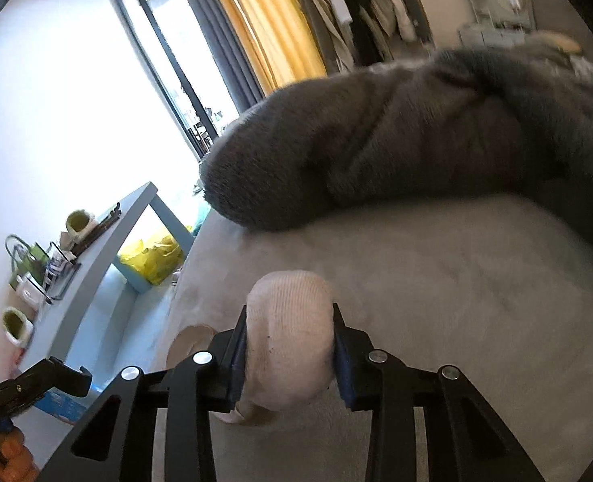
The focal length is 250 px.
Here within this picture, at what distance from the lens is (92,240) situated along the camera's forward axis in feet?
1.868

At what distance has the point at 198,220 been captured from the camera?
1400 millimetres

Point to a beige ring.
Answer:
(188, 341)

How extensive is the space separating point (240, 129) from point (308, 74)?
171.4cm

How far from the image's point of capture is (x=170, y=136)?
1875 mm

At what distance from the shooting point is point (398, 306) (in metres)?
0.164

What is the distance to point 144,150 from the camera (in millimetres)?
1522

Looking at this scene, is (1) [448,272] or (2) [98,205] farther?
(2) [98,205]

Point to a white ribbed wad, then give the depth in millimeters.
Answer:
(291, 357), 84 millimeters

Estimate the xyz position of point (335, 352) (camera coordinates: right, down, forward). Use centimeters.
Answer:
(1.6, 4.4, 9.0)

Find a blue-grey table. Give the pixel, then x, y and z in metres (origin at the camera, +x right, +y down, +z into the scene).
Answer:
(101,264), at (-0.478, 0.056, 0.470)

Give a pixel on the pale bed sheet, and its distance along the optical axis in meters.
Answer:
(432,289), 0.164 meters

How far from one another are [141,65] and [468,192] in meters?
2.546

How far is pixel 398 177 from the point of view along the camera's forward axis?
0.231m

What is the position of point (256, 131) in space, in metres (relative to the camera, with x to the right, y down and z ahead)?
(-0.038, -0.106, 0.222)

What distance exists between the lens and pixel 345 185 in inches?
9.79

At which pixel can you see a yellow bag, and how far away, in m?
(149, 256), 1.056 m

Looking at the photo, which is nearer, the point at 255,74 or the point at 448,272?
the point at 448,272

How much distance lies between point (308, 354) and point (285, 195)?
0.192m

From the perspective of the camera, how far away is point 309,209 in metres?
0.279

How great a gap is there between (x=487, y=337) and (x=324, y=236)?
175 mm

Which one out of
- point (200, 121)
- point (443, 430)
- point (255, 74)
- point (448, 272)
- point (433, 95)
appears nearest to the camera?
point (443, 430)
